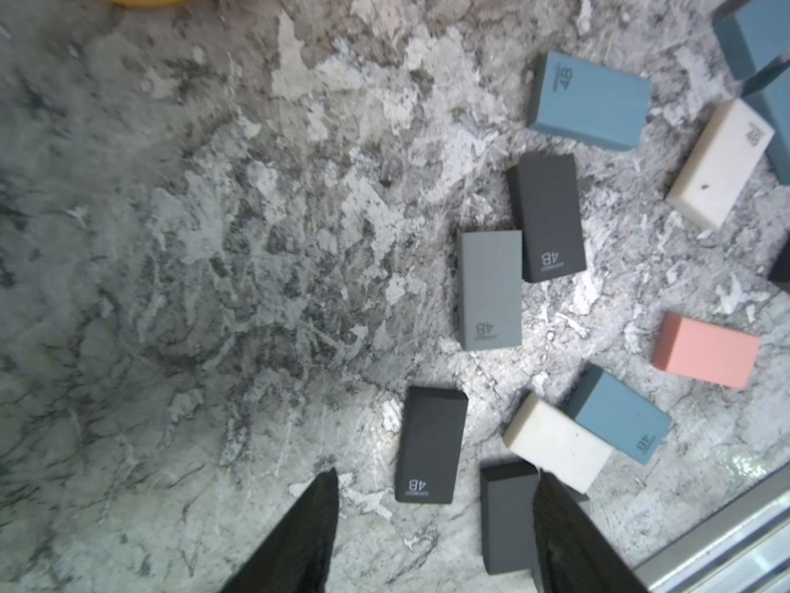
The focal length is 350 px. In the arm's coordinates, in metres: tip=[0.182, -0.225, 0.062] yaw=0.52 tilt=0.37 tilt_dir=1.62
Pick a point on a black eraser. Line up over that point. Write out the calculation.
Black eraser: pixel (430, 444)
Where the gripper would land: (410, 412)
Error right in the picture: about 0.008 m
Error up in the picture: about -0.014 m
Picture right, in the arm's axes = (cos(yaw), sin(yaw)) = (cos(0.52), sin(0.52)) = (0.868, 0.497)
Picture up, in the arm's axes = (-sin(yaw), cos(yaw)) = (-0.497, 0.868)
Move = error right * picture right + error up * picture up = 0.008 * (0.868, 0.497) + (-0.014) * (-0.497, 0.868) = (0.014, -0.008) m
Target = tip + move = (0.182, -0.225) + (0.014, -0.008) = (0.196, -0.233) m
Distance to move = sqrt(0.014^2 + (-0.008)^2) = 0.016 m
Lined up already (within 0.02 m)? 0.016 < 0.02, so yes
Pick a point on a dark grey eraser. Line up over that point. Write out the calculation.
Dark grey eraser: pixel (508, 514)
Where the gripper would land: (410, 412)
Error right in the picture: about 0.015 m
Error up in the picture: about 0.003 m
Picture right, in the arm's axes = (cos(yaw), sin(yaw)) = (cos(0.52), sin(0.52)) = (0.868, 0.497)
Picture up, in the arm's axes = (-sin(yaw), cos(yaw)) = (-0.497, 0.868)
Move = error right * picture right + error up * picture up = 0.015 * (0.868, 0.497) + 0.003 * (-0.497, 0.868) = (0.012, 0.010) m
Target = tip + move = (0.182, -0.225) + (0.012, 0.010) = (0.194, -0.215) m
Distance to move = sqrt(0.012^2 + 0.010^2) = 0.016 m
Lined up already (within 0.02 m)? 0.016 < 0.02, so yes
